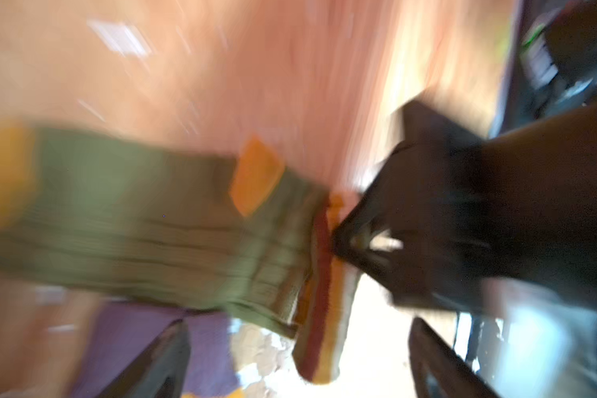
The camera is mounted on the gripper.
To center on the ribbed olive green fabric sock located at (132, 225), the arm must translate left.
